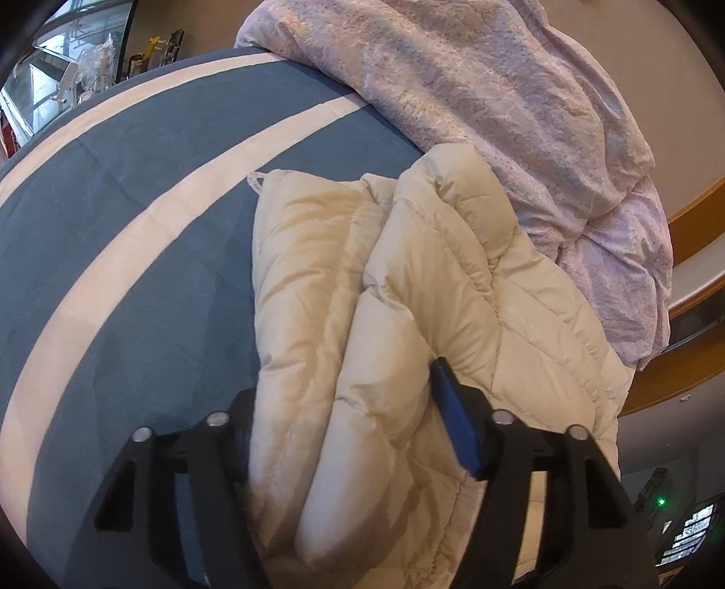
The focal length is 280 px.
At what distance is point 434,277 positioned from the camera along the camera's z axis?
0.412 ft

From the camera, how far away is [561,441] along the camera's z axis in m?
0.06

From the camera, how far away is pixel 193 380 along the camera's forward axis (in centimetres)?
11.0

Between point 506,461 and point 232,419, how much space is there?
81 mm

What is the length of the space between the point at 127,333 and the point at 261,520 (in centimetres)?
10.2

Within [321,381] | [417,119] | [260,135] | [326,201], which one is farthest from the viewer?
[417,119]

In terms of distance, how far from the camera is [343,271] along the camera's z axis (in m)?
0.12

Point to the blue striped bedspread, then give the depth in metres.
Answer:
(135,227), 0.115 metres

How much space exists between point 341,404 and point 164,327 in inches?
3.72

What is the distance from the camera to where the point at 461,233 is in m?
0.15

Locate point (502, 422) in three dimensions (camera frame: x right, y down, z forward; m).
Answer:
(0.044, 0.039, 0.072)

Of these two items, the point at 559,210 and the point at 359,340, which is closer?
the point at 359,340

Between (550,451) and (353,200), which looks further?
(353,200)

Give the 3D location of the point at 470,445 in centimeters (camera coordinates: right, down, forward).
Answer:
(3.2, 4.4, 7.0)

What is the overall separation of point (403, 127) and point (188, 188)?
0.908 ft

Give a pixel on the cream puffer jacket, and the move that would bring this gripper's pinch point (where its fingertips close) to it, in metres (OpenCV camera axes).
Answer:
(408, 317), offset (0.018, -0.027, -0.027)

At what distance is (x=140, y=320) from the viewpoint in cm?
10.4

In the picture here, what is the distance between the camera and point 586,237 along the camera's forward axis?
398 mm

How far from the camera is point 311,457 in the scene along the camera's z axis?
0.257ft
